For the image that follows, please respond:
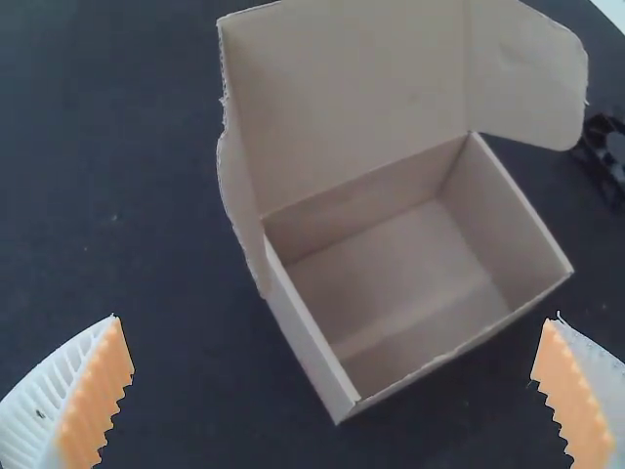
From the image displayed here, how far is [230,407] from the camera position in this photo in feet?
1.157

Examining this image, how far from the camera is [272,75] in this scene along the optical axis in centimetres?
26.5

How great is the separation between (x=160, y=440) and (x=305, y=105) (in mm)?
242

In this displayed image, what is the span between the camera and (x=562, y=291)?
0.426 metres

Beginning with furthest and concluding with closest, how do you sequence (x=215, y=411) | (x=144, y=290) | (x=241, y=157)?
(x=144, y=290), (x=215, y=411), (x=241, y=157)

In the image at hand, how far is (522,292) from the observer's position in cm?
38.5

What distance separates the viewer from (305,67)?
272mm

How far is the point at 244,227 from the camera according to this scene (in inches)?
8.97

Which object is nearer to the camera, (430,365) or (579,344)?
(579,344)

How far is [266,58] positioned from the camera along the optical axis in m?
0.256

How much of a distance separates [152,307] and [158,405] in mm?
74

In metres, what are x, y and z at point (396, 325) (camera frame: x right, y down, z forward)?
(0.044, 0.060, 0.393)

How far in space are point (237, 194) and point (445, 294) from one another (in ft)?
0.765

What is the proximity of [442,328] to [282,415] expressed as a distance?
5.33 inches

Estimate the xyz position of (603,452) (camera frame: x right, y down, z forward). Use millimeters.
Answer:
(52, 41, 85)

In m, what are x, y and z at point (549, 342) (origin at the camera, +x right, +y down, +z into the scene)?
(0.051, 0.024, 0.119)

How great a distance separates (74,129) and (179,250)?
17.3 centimetres

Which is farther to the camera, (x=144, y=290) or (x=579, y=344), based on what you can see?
(x=144, y=290)

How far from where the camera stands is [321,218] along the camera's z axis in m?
0.367

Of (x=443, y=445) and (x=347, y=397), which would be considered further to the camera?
(x=443, y=445)

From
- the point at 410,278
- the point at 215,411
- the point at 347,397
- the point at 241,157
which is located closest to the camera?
the point at 241,157

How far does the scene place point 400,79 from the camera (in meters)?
0.308

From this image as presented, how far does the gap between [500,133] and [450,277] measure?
12.5 centimetres
